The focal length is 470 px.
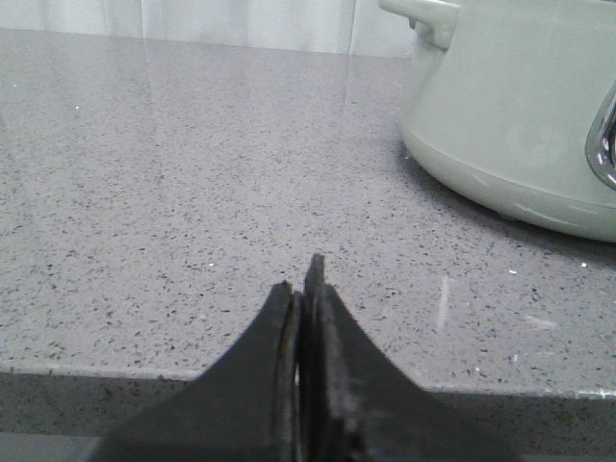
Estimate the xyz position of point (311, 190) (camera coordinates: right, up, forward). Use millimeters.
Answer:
(2, 14, 325)

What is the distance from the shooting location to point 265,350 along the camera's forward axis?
84 millimetres

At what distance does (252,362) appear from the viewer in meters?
0.079

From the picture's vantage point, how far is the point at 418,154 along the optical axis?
324mm

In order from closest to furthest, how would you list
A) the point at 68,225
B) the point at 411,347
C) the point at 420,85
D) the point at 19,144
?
the point at 411,347 < the point at 68,225 < the point at 420,85 < the point at 19,144

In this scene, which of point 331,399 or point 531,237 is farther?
point 531,237

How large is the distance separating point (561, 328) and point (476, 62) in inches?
5.81

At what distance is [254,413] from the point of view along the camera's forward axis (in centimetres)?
6.2

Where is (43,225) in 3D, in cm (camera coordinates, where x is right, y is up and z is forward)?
(-14.7, -0.9, 26.3)

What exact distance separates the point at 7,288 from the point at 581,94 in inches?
11.30

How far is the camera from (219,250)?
0.830 ft

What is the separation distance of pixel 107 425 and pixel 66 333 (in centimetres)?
4.0

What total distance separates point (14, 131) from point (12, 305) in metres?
0.229

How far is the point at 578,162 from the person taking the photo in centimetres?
24.4

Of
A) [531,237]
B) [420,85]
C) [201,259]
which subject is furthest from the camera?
[420,85]

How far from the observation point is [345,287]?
0.232m

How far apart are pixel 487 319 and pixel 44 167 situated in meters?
0.295

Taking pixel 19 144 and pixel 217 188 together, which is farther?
pixel 19 144

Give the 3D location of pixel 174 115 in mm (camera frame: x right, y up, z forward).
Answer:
(-125, 88, 442)

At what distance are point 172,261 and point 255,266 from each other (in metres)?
0.042

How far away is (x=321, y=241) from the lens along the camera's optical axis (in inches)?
10.57

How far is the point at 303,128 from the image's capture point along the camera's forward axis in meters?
0.434
